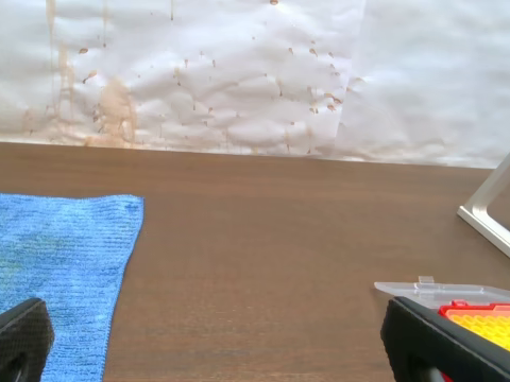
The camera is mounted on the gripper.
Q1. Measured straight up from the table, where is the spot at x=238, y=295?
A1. It's 0 mm up.

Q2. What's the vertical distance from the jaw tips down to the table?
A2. I'd estimate 171 mm.

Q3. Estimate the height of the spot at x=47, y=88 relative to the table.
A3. Its height is 95 mm.

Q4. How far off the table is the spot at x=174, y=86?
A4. Its height is 112 mm.

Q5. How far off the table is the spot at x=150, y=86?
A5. It's 109 mm up.

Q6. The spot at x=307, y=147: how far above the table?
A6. Its height is 20 mm.

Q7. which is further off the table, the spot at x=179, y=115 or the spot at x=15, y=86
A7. It's the spot at x=15, y=86.

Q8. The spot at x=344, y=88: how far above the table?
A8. Its height is 128 mm.

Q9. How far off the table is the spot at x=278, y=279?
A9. It's 0 mm up.

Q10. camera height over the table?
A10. It's 250 mm up.

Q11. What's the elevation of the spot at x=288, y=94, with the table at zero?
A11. Its height is 112 mm.

